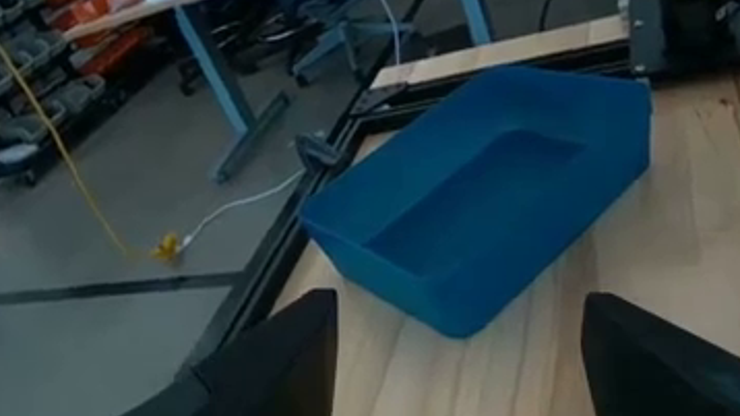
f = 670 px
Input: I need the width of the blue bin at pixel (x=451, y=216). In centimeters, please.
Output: about 27.0 centimetres
